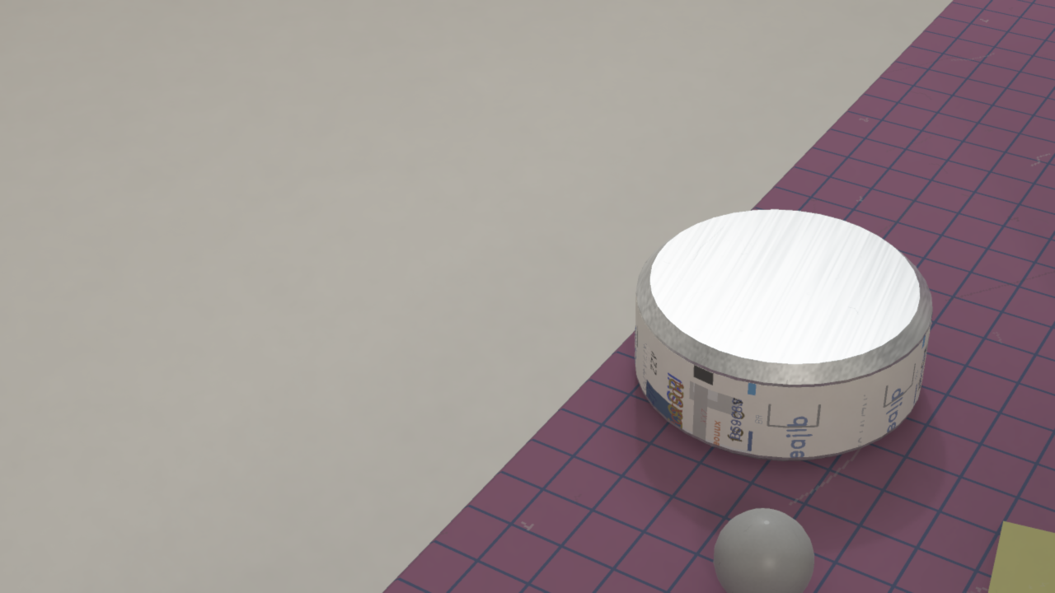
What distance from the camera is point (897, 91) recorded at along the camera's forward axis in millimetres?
608

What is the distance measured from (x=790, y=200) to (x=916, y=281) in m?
0.108

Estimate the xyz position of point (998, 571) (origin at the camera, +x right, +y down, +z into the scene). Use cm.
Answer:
(12.1, 7.1, 39.6)

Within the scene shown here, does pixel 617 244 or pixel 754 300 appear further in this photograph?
pixel 617 244

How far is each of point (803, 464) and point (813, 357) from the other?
35mm

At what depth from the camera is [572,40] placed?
210.3cm

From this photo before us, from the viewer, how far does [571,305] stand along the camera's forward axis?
1605 millimetres

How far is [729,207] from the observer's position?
1.750 metres

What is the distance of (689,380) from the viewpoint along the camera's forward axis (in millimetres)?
428

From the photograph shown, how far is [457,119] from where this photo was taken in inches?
76.19

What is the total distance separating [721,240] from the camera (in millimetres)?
464

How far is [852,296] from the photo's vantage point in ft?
1.438

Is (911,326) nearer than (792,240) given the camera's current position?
Yes

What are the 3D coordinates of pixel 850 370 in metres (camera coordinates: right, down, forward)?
(0.087, 0.020, 0.415)

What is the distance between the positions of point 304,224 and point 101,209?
24.4 centimetres

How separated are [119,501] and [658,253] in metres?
1.028

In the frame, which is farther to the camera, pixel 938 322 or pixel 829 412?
pixel 938 322
